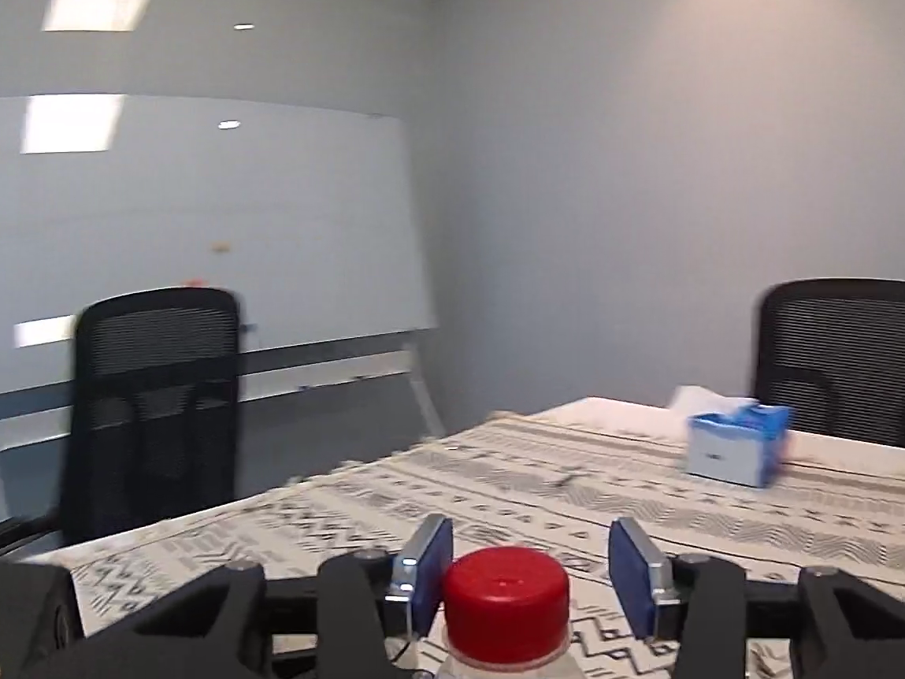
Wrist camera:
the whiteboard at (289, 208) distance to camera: 182 cm.
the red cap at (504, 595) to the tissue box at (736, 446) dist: 62 cm.
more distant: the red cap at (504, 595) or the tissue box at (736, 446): The tissue box.
